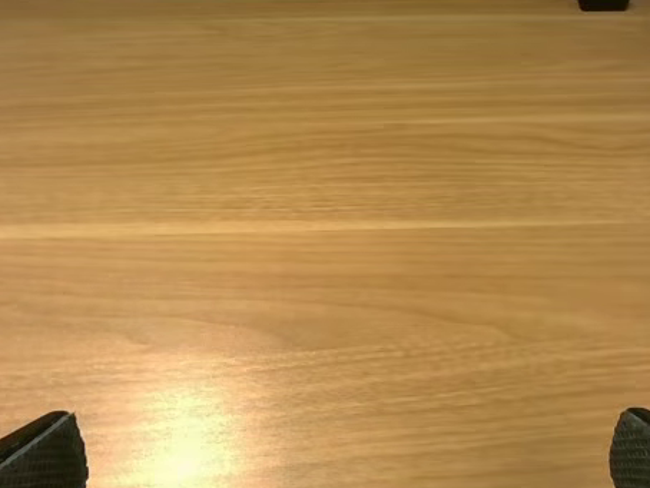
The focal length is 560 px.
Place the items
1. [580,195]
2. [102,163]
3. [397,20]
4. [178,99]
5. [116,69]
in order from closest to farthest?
[580,195] < [102,163] < [178,99] < [116,69] < [397,20]

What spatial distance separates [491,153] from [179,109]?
8.62 inches

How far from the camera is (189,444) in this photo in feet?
0.723

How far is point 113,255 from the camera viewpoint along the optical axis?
0.297 metres

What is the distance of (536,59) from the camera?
0.458m

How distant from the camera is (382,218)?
0.317m

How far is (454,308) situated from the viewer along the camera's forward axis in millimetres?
268

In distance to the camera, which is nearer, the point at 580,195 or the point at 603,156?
the point at 580,195

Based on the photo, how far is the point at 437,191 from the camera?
334 millimetres

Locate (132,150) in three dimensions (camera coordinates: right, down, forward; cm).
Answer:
(-12.4, -6.0, 36.7)

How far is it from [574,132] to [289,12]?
0.951 feet

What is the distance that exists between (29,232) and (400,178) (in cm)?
21.4

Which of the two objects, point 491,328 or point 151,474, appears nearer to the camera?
point 151,474

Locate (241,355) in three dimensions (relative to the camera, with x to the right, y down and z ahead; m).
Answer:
(-0.037, 0.050, 0.250)

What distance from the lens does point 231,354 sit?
251 mm

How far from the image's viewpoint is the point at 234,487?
20.7 cm

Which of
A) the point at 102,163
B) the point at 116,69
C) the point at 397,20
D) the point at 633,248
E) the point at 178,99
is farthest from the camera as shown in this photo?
the point at 397,20

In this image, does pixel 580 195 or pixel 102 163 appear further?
pixel 102 163

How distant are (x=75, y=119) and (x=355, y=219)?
0.219 meters

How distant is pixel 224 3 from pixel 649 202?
0.418 metres

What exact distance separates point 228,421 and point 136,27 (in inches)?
15.95

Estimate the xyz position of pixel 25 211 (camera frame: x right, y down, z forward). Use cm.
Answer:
(-17.2, -1.9, 32.4)

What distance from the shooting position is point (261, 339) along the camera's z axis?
0.257 meters
